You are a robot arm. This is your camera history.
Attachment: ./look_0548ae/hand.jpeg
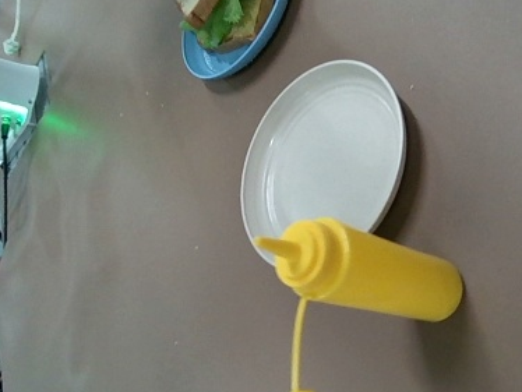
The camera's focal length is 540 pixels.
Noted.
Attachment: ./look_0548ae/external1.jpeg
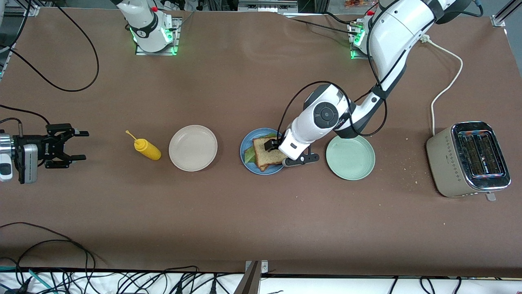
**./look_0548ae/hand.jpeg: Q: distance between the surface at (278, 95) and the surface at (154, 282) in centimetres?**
About 27.8cm, straight-line.

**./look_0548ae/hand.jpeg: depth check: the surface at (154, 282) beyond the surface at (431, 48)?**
yes

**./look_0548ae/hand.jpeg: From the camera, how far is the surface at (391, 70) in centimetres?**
Estimated at 47.9cm.

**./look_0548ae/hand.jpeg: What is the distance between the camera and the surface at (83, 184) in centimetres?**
Depth: 93.7cm.

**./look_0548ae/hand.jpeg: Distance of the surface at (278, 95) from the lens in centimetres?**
59.8cm from the camera.

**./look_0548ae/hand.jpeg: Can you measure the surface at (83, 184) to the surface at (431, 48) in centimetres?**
It comes to 66.1cm.

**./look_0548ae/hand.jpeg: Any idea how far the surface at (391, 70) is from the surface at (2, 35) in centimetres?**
Around 148.1cm.

